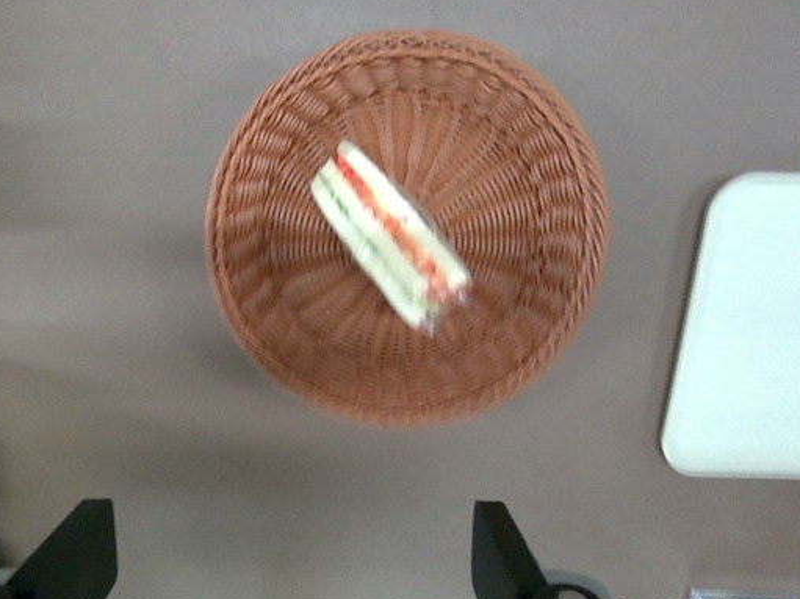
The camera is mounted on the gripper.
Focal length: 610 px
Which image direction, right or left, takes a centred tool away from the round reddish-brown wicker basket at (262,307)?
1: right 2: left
1

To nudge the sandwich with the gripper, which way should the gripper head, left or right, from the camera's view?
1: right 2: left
1

